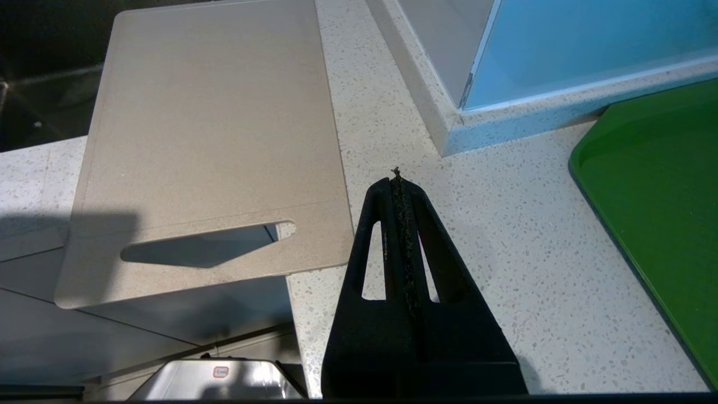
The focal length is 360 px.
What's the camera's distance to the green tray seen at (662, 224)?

0.331 m

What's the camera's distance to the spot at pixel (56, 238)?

0.312 m

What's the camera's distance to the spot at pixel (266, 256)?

0.301 m

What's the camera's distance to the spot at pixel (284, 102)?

0.381 m

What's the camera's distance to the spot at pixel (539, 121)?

0.353 m

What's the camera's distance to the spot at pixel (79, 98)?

0.685 m

